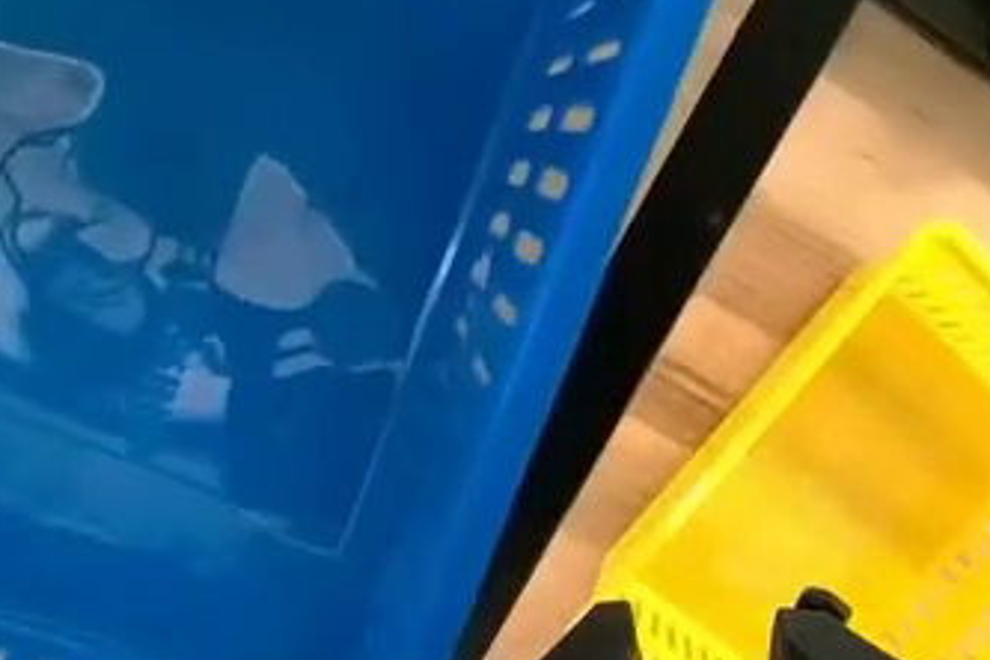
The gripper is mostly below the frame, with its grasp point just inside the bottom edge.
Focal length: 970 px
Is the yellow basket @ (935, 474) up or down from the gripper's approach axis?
Down

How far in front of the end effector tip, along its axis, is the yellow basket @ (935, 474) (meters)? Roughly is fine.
0.20 m

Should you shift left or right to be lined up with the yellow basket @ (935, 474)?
Right

